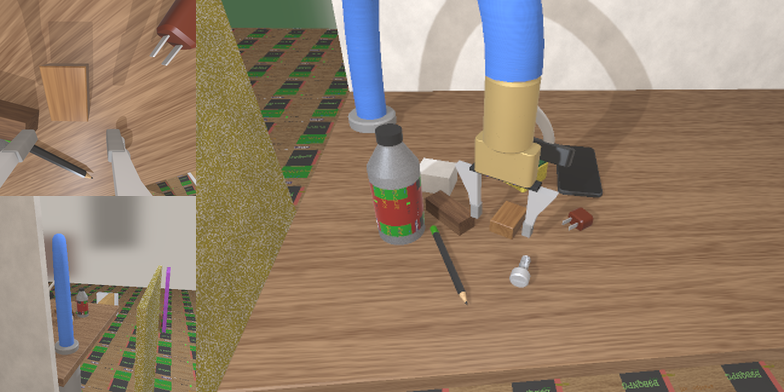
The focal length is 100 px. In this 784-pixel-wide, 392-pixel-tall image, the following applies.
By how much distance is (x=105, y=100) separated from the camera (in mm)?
107

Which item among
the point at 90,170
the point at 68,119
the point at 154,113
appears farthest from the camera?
the point at 90,170

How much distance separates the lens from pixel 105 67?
9.2 centimetres

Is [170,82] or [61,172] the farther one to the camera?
[61,172]

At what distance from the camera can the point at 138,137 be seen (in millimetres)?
128

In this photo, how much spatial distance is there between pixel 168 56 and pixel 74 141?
0.136 metres

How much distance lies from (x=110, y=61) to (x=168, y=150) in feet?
0.461

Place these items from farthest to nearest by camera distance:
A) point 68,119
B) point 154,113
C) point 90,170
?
point 90,170 → point 154,113 → point 68,119

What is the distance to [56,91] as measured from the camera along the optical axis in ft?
0.263

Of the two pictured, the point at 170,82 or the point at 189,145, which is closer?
the point at 170,82

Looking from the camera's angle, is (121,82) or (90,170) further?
(90,170)

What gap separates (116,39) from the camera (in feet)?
0.273

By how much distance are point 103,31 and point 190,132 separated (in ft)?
0.494

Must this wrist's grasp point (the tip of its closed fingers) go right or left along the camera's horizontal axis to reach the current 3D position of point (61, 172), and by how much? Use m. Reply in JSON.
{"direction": "left", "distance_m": 0.035}

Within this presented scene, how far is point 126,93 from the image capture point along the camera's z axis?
103mm

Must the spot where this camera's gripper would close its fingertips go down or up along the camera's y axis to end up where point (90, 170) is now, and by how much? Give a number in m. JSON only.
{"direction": "down", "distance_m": 0.081}

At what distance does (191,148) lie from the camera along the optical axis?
0.134 metres

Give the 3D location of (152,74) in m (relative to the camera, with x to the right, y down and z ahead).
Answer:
(0.051, -0.022, 0.095)

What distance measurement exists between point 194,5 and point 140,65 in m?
0.044

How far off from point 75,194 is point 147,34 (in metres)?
0.270

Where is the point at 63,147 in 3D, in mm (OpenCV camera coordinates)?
(-48, 68, 137)

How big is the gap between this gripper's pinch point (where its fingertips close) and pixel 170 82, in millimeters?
105

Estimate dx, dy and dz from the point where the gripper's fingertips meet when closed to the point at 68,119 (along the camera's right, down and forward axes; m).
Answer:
(-0.003, -0.012, 0.003)

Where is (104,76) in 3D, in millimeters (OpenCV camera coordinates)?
(6, -21, 96)

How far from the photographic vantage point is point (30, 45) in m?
0.086

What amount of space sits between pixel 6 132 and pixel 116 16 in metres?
0.142

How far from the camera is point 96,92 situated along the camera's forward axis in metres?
0.103
